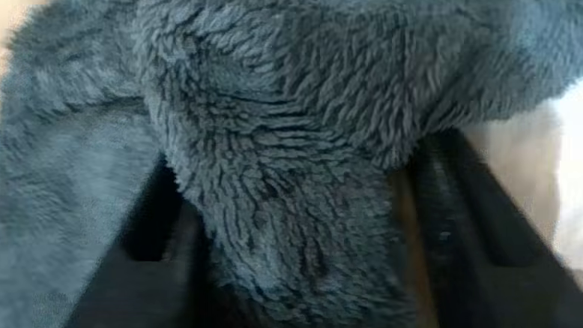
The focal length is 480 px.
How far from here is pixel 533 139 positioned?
0.118 m

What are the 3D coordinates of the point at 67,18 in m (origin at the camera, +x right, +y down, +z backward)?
(-0.057, -0.037, -0.117)

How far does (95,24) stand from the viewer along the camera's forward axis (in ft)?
0.351

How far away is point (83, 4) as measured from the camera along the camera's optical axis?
0.114 metres

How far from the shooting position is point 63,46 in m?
0.111

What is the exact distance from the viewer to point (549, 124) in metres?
0.117

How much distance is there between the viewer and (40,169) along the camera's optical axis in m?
0.114

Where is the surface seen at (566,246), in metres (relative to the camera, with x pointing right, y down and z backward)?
(0.068, 0.020, -0.124)

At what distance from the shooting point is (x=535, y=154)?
4.68 inches

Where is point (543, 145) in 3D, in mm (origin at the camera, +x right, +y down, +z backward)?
(61, -5, -118)

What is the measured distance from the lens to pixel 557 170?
11.9 cm

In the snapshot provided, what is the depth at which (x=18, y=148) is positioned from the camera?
0.115 meters
